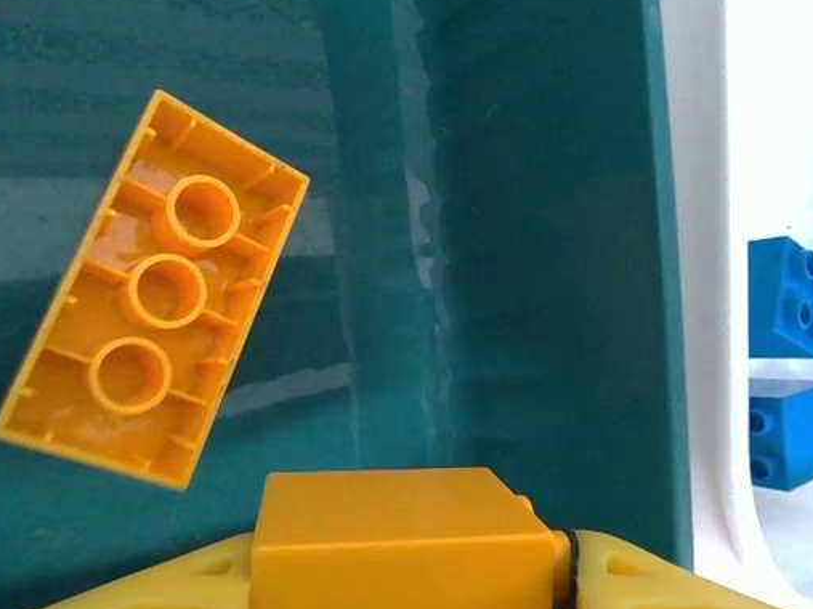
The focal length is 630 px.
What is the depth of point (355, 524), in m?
0.078
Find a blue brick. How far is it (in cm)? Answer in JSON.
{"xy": [792, 287], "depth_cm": 19.7}
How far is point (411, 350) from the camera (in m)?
0.163
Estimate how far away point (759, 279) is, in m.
0.199
